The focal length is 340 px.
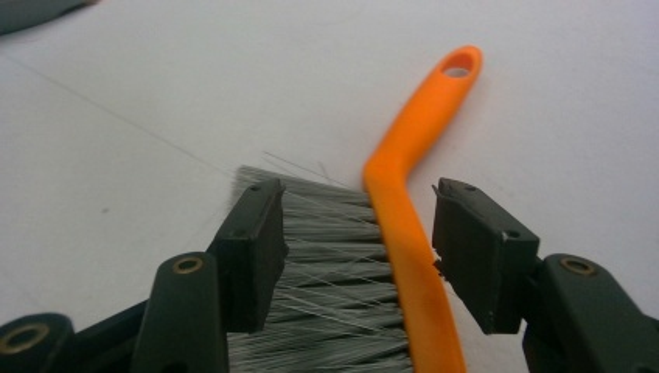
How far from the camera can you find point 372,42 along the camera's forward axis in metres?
0.227

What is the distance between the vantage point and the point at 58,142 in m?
0.197

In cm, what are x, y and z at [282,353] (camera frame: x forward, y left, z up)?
(10.5, 1.5, -5.2)

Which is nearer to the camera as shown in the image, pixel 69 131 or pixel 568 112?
pixel 568 112

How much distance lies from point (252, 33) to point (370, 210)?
0.172 meters

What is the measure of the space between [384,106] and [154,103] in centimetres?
14.2

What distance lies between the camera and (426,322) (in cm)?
10.1

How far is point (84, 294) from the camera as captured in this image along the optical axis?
143 mm

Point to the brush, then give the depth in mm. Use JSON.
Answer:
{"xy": [412, 257], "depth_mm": 119}

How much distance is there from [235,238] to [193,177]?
0.385ft

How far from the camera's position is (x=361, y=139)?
18.0cm

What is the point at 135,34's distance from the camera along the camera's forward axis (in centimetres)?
25.7

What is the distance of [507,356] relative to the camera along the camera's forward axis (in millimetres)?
118

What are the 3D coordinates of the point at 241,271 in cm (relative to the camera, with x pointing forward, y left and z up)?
(7.0, 1.8, -1.8)

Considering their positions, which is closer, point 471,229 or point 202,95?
point 471,229

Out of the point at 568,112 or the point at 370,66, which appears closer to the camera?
the point at 568,112

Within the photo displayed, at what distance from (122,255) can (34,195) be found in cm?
7.1

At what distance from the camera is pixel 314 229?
142mm
